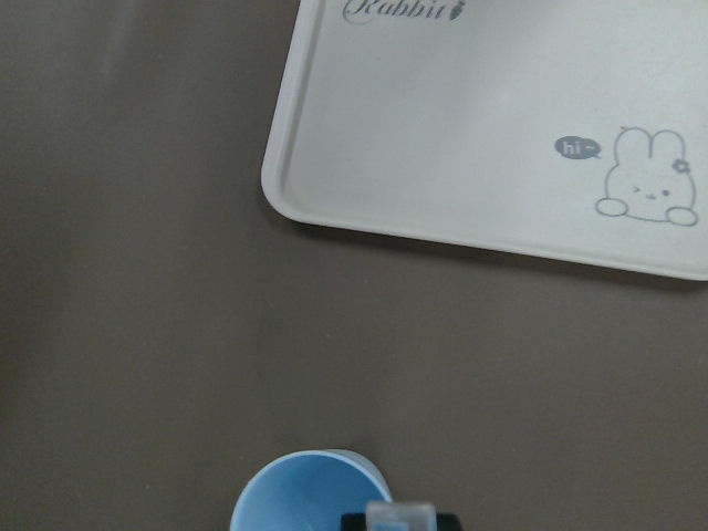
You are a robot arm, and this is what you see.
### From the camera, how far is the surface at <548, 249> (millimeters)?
319

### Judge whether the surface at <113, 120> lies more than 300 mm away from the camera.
Yes

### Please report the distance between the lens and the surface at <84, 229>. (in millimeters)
362

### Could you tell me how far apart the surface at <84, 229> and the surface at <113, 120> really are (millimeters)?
85

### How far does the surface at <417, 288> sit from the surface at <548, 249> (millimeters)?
84

